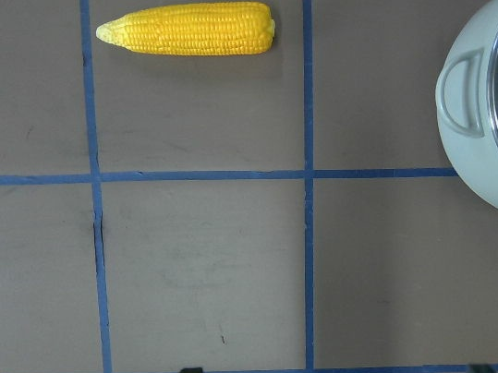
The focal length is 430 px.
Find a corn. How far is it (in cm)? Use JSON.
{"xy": [189, 30], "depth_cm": 42.3}
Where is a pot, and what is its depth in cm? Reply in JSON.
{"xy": [479, 155], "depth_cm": 38.6}
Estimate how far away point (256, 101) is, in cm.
47.4
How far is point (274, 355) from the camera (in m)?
0.508
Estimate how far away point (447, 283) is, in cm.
50.3
